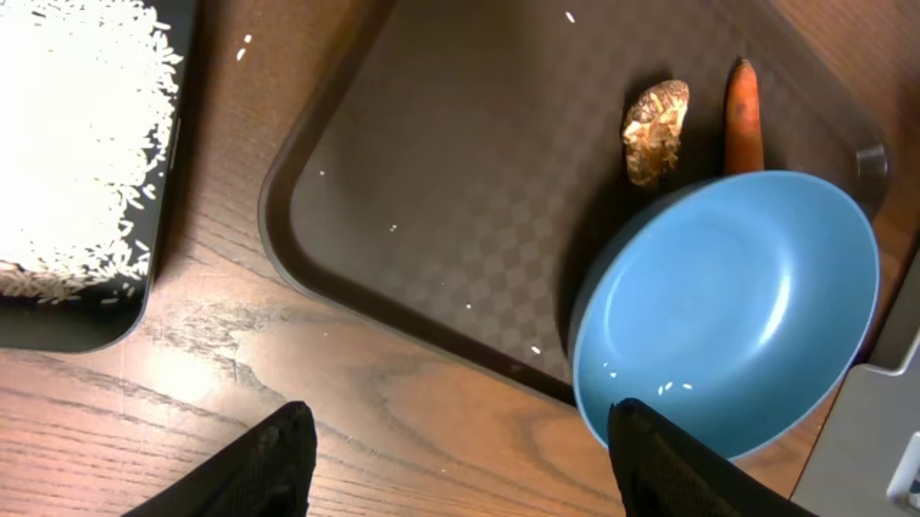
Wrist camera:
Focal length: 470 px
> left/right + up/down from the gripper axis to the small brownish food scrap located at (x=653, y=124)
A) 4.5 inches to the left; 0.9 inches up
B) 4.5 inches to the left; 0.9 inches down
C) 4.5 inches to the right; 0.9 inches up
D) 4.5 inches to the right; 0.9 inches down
C)
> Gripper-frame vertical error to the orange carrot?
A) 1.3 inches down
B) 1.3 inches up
B)
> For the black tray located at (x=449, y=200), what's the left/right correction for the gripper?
0.3 inches to the left
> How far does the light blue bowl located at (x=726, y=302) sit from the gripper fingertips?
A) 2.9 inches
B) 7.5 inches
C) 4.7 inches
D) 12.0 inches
D)
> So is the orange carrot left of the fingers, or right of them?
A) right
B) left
A)
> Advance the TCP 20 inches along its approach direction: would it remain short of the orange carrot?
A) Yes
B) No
B)
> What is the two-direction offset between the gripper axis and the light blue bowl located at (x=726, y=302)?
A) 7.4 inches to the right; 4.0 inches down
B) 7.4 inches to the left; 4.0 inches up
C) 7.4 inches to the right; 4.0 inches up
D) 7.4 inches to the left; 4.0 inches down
A)
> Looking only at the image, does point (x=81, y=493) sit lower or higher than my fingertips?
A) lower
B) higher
A)
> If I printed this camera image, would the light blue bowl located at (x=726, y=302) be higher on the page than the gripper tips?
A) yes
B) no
A)
